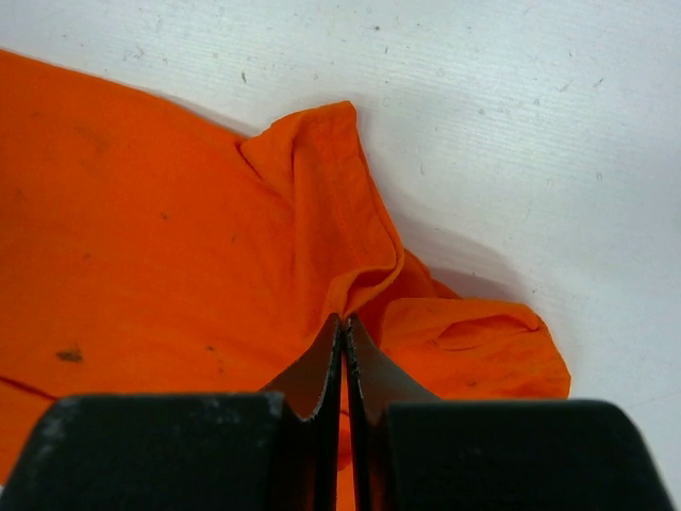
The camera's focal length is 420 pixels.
What distance separates the spot seen at (479, 341) from the camera?
Maybe 233 millimetres.
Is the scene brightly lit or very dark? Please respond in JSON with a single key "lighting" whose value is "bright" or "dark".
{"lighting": "bright"}
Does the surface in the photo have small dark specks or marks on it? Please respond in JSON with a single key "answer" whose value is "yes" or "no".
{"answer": "yes"}
How far off is the spot at pixel (104, 296) from whoever took this picture?
I'd estimate 273 millimetres.
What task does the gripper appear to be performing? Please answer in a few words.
Grasping or manipulating an orange fabric item
